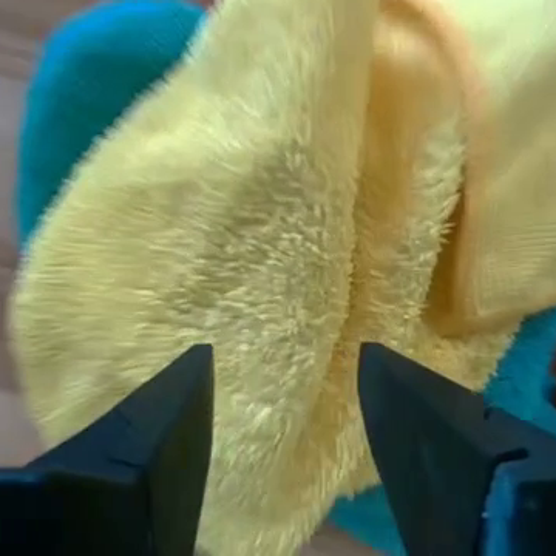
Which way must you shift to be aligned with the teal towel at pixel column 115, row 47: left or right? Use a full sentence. To bring the tool in line with the teal towel at pixel column 115, row 47, nudge it left.
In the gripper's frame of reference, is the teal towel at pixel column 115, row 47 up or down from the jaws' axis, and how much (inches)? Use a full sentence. For the arm to point straight at the teal towel at pixel column 115, row 47, its up/down shift in the tool frame is 2.6 in up.
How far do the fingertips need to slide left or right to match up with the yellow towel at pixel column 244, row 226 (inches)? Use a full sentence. To line the gripper up with the yellow towel at pixel column 244, row 226, it needs to move 0.4 in to the left.
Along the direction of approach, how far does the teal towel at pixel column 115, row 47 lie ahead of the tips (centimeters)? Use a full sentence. Counting only the direction the gripper points, the teal towel at pixel column 115, row 47 is ahead of the jaw tips by 5.5 cm.
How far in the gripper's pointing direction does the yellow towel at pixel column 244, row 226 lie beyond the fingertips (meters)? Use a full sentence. Ignoring sideways offset, the yellow towel at pixel column 244, row 226 is ahead of the fingertips along the tool axis by 0.023 m.
